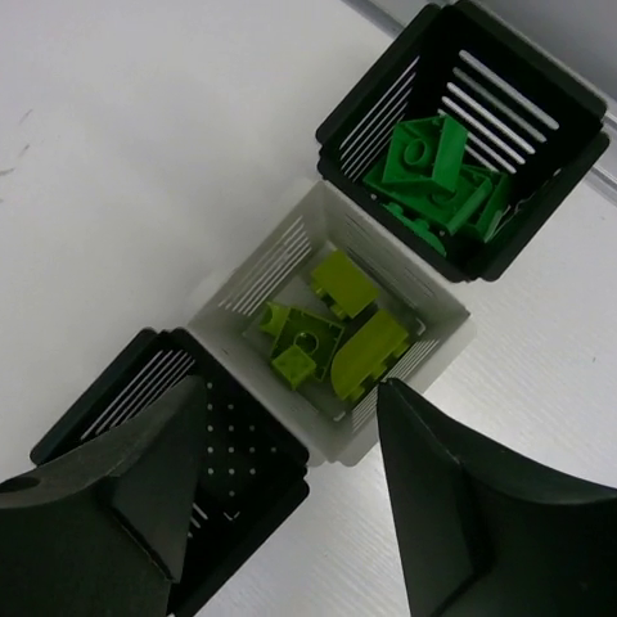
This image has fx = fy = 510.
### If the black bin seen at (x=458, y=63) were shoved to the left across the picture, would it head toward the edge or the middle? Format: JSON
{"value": "the middle"}

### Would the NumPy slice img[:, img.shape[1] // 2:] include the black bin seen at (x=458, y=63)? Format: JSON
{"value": "yes"}

